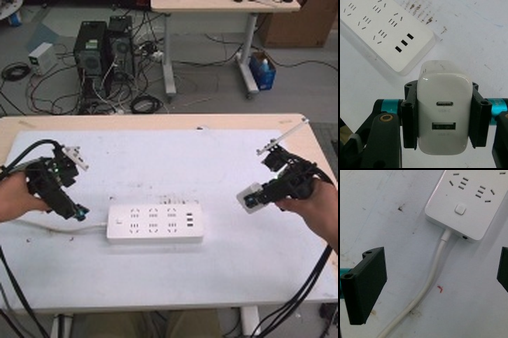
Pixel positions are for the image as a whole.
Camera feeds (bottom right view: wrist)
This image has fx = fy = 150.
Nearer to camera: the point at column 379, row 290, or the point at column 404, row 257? the point at column 379, row 290
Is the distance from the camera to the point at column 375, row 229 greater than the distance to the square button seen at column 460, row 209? yes
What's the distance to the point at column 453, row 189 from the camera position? 20.1 cm
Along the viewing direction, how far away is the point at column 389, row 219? 23.8 cm
